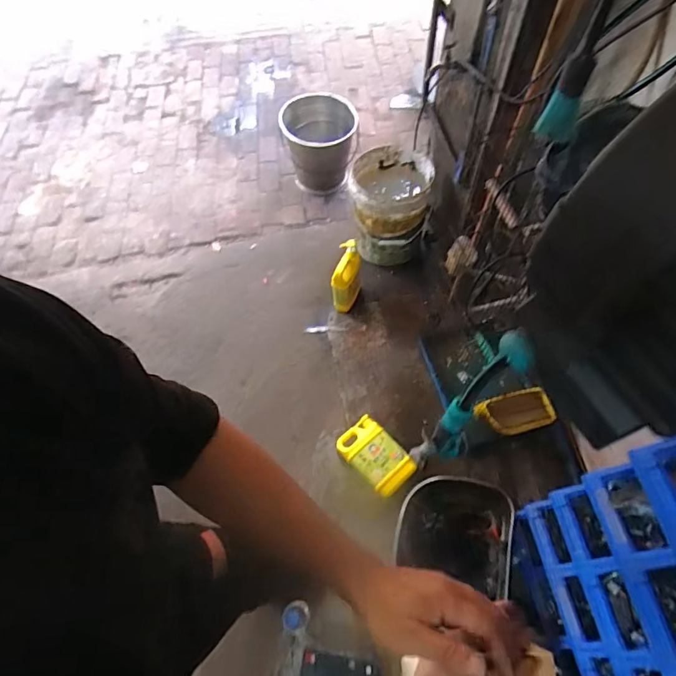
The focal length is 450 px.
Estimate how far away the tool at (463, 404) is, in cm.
66.8
